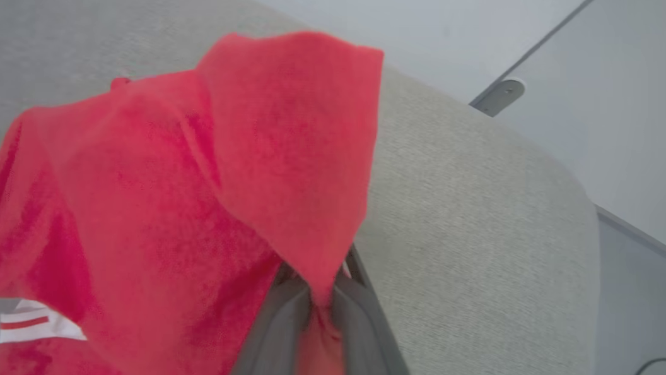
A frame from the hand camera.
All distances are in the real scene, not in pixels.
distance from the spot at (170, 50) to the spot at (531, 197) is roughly 13.6 inches
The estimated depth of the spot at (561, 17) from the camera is 14.9 inches.
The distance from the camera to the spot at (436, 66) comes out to 19.7 inches.
